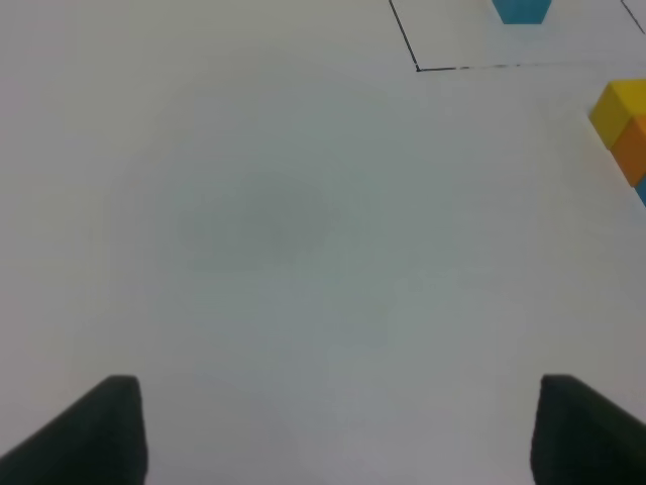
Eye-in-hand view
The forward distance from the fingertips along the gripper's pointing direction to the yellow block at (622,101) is 36.8 cm.
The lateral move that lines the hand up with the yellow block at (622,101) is 22.0 cm right.
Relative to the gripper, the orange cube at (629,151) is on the right.
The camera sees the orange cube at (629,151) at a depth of 46.8 cm.
